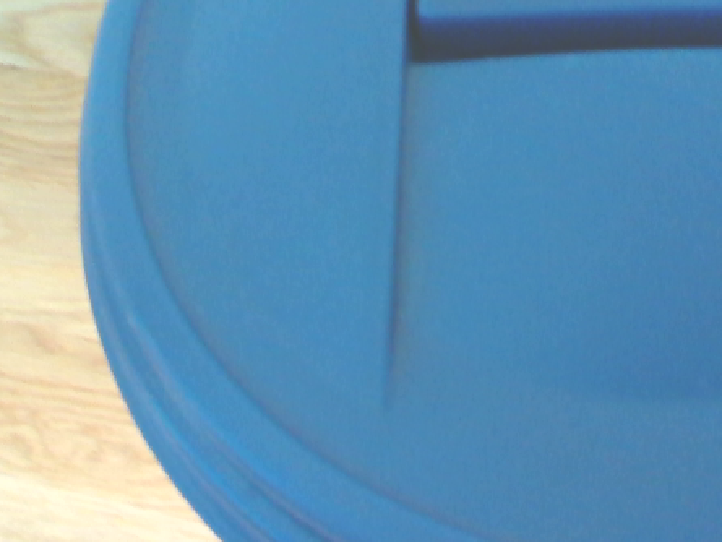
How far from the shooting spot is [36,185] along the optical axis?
362 millimetres

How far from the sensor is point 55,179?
0.36 metres

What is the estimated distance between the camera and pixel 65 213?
356mm

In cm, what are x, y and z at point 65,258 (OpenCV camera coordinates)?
(-10.5, -0.4, 34.9)

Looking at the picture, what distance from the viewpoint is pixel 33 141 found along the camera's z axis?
36.9 centimetres

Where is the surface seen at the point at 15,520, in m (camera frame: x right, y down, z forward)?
(-0.111, 0.080, 0.318)

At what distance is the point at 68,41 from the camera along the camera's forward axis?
1.259ft

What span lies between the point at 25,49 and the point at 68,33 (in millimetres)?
18

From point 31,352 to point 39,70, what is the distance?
11.5 cm

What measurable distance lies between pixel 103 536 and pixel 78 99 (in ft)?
0.54

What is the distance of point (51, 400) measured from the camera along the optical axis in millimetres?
331

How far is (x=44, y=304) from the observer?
344mm

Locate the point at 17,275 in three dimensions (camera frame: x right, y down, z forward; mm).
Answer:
(-122, 1, 349)

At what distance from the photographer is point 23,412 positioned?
1.083 ft

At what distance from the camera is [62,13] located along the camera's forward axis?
15.32 inches
